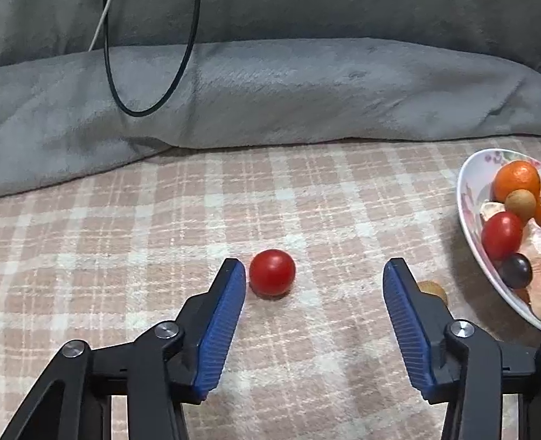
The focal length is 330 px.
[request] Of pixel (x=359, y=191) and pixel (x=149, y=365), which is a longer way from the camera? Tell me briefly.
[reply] Farther: pixel (x=359, y=191)
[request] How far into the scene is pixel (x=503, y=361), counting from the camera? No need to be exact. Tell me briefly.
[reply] Close to 0.06 m.
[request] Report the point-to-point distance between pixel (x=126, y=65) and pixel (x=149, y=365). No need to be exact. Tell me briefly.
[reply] 0.21 m
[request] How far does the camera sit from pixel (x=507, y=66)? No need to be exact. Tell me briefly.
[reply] Roughly 0.27 m.
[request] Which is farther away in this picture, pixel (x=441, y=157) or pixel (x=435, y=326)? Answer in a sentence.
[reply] Pixel (x=441, y=157) is farther.
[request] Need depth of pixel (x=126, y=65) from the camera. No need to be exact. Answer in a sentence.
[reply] Its depth is about 0.20 m.
